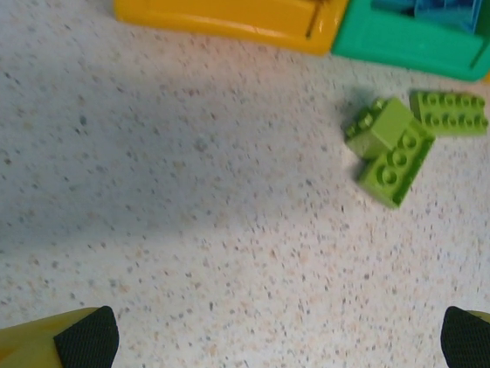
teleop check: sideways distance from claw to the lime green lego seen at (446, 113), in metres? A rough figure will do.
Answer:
0.12 right
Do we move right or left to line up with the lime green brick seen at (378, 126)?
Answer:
right
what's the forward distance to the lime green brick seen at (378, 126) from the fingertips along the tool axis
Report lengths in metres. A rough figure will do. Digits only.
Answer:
0.14
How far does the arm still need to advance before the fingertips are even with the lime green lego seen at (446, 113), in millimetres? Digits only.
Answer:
192
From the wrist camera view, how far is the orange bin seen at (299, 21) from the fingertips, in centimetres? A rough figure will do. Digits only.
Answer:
17
